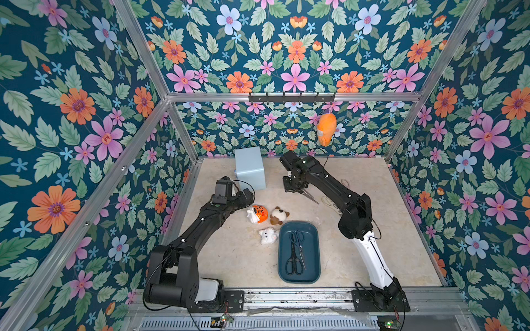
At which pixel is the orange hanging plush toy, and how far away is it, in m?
(327, 122), 0.984 m
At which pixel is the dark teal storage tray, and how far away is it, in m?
(312, 229), 0.877 m
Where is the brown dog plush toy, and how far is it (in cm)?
(278, 216), 94.4 cm
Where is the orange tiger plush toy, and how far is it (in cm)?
(257, 213), 92.4 cm
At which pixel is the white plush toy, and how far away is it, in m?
(268, 235), 0.880 m
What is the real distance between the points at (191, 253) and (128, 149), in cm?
51.6
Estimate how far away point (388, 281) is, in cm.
65.3
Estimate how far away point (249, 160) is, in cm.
99.0
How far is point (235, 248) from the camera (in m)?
0.887
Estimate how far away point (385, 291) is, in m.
0.640
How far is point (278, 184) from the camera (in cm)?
109.7
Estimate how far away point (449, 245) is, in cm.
82.8
